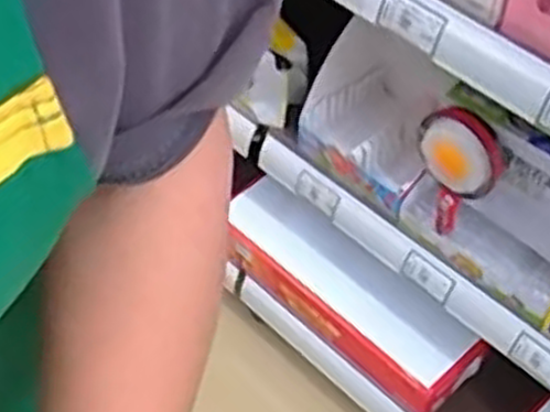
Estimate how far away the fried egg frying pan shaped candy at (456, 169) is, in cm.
84.2
